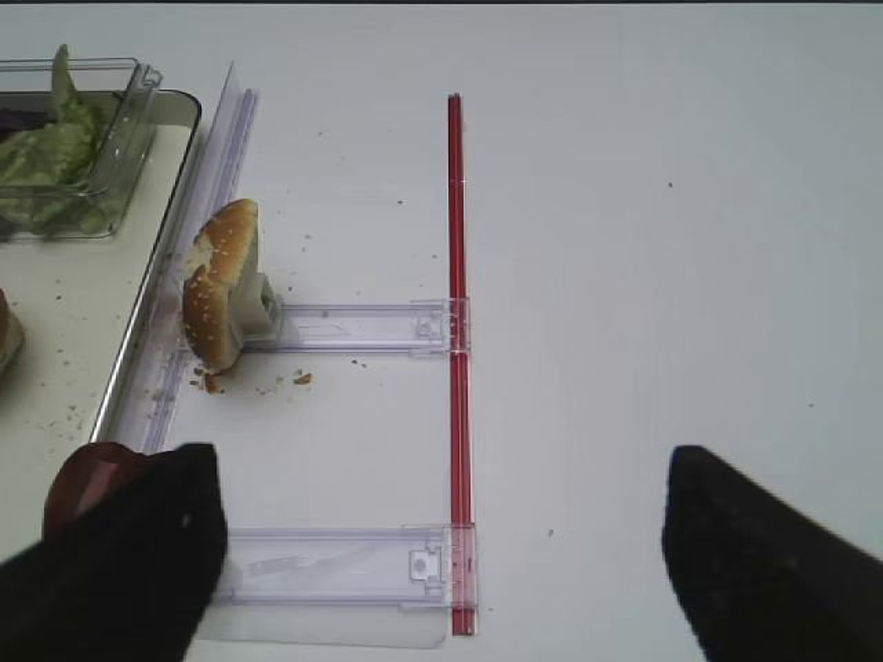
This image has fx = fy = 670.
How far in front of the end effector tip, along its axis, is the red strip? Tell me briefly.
The red strip: 19.7cm.
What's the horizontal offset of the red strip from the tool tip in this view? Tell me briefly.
About 1.0cm right.
